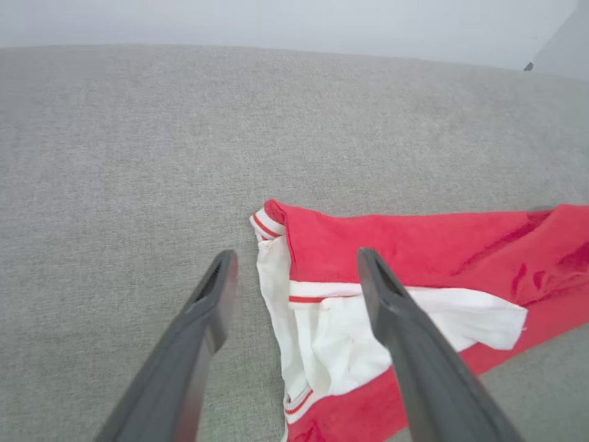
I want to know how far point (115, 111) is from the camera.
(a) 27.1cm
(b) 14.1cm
a
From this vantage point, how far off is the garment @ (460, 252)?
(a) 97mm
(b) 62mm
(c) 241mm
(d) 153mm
c
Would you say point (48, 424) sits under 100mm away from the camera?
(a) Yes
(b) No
b
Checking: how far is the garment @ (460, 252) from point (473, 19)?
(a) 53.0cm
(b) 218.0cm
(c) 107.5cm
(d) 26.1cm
a
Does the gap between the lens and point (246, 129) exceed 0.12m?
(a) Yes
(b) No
a
